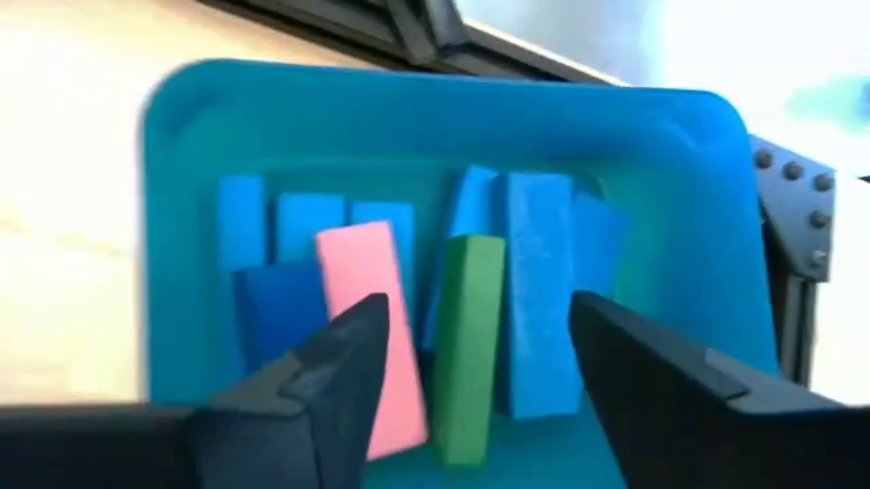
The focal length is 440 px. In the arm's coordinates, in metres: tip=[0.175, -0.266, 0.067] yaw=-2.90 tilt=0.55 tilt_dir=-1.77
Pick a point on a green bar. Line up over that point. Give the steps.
Green bar: pixel (469, 345)
Spot straight below the gripper: (423, 314)
Error right in the image: about 0.011 m
Error up in the image: about -0.010 m
Image right, in the arm's axes = (cos(yaw), sin(yaw)) = (cos(-2.90), sin(-2.90)) = (-0.971, -0.239)
Image up, in the arm's axes = (-sin(yaw), cos(yaw)) = (0.239, -0.971)
Move = error right * image right + error up * image up = 0.011 * (-0.971, -0.239) + (-0.010) * (0.239, -0.971) = (-0.013, 0.007) m
Goal = tip + move = (0.175, -0.266) + (-0.013, 0.007) = (0.162, -0.259) m
Length of the move = sqrt((-0.013)^2 + 0.007^2) = 0.015 m
Lined up before moving (within 0.02 m)? 0.015 < 0.02, so yes
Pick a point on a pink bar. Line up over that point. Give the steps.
Pink bar: pixel (359, 266)
Spot straight below the gripper: (423, 314)
Error right in the image: about -0.025 m
Error up in the image: about 0.015 m
Image right, in the arm's axes = (cos(yaw), sin(yaw)) = (cos(-2.90), sin(-2.90)) = (-0.971, -0.239)
Image up, in the arm's axes = (-sin(yaw), cos(yaw)) = (0.239, -0.971)
Move = error right * image right + error up * image up = -0.025 * (-0.971, -0.239) + 0.015 * (0.239, -0.971) = (0.028, -0.009) m
Goal = tip + move = (0.175, -0.266) + (0.028, -0.009) = (0.203, -0.275) m
Length of the move = sqrt(0.028^2 + (-0.009)^2) = 0.029 m
Lined up before moving (within 0.02 m)? 0.029 >= 0.02, so no
